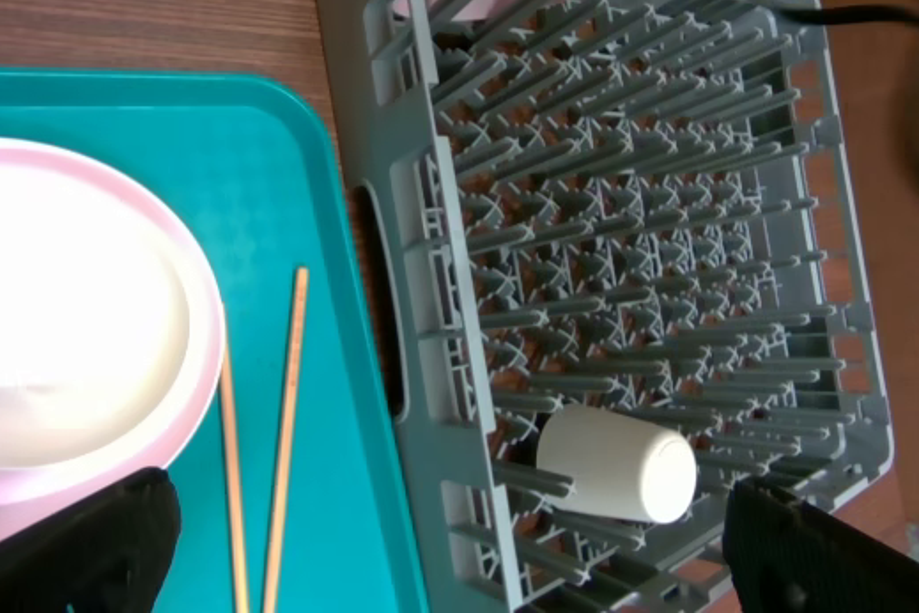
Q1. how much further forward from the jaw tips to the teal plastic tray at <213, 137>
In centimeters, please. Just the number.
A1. 27.4

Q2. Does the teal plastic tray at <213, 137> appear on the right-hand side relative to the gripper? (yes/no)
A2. No

